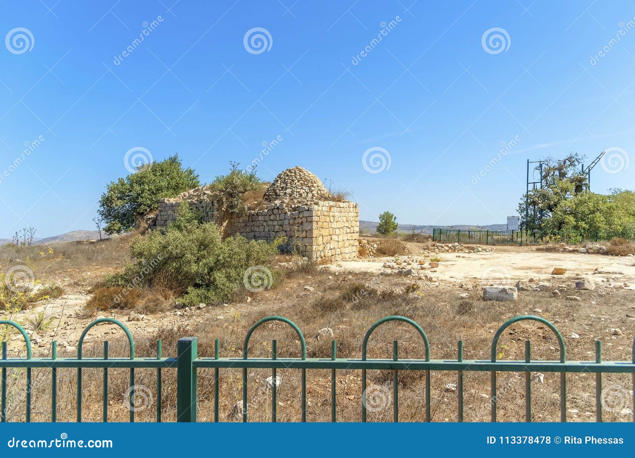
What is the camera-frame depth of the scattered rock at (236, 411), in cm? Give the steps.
Opposite edges: (239, 400), (239, 420)
Real size across the line of sight: about 17.7 cm
Size in pixels = 420 - 400 = 20 px
Focal length: about 360 px
Depth = focal length * real size / size in pixels = 360 * 17.7 / 20 = 318.6 cm
